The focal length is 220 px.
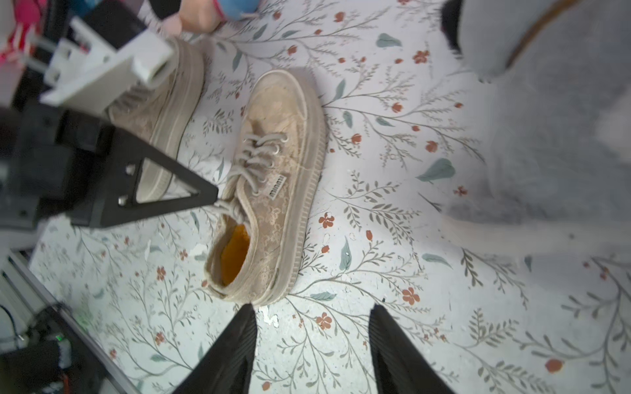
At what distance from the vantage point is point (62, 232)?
0.43 metres

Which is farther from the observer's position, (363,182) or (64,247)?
(64,247)

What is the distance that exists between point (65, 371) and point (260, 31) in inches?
22.20

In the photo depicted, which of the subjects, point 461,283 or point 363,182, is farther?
point 363,182

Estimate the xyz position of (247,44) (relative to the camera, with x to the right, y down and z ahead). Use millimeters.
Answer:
(-103, -221, 351)

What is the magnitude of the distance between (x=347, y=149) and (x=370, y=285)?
139mm

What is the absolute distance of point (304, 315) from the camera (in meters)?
0.24

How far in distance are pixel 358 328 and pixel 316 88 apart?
10.40 inches

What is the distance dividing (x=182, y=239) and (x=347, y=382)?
0.874ft

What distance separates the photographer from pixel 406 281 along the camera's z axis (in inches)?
8.23

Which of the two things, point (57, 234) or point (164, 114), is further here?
point (57, 234)

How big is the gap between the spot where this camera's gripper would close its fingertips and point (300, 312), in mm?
160

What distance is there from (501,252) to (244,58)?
38.7 centimetres

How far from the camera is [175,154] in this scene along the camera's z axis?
0.35 meters

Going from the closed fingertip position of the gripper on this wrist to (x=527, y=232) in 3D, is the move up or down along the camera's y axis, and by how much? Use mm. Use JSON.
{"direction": "up", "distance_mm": 29}

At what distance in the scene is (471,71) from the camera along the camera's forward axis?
226 millimetres

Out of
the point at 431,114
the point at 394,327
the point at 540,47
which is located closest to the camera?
the point at 394,327

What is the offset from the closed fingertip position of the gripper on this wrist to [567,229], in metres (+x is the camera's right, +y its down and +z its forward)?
(0.133, -0.033, 0.020)

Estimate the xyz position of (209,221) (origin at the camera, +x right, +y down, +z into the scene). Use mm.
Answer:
(-143, 37, 305)

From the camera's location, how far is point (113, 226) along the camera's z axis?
141 mm

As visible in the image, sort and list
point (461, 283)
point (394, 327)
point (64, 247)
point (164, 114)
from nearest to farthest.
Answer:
point (394, 327)
point (461, 283)
point (164, 114)
point (64, 247)

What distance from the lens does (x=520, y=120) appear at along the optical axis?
5.17 inches

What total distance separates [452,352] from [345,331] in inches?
3.59

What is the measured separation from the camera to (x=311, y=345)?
8.94 inches

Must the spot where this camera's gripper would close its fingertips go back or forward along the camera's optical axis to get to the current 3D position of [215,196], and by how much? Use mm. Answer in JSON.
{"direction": "forward", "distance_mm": 87}

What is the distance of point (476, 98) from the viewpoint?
22.0cm

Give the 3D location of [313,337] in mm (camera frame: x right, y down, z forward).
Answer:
(1, 139, 228)
